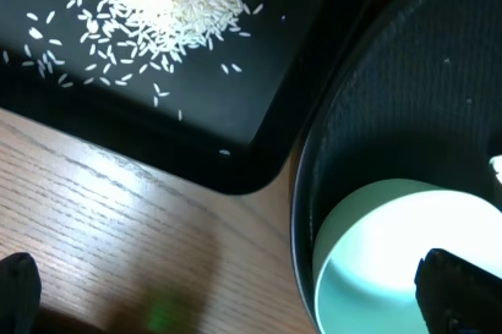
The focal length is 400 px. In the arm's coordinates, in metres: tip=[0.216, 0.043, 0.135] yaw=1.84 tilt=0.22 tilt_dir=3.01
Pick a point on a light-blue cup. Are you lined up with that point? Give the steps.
Light-blue cup: at (402, 217)
Spot straight below the gripper: (206, 125)
Offset right in the picture ≈ 0.125 m
Offset up in the picture ≈ -0.058 m
Picture right, in the arm's axes = (cos(yaw), sin(yaw)) = (cos(1.84), sin(1.84)) = (-0.266, 0.964)
Picture up, in the arm's axes = (-sin(yaw), cos(yaw)) = (-0.964, -0.266)
Move = offset right × picture right + offset up × picture up = 0.125 × (-0.266, 0.964) + (-0.058) × (-0.964, -0.266) = (0.023, 0.136) m
Goal = tip + move = (0.216, 0.043) + (0.023, 0.136) = (0.239, 0.179) m
Length of the move = √(0.023² + 0.136²) = 0.138 m
Lined up (within 0.02 m)? 0.138 ≥ 0.02, so no
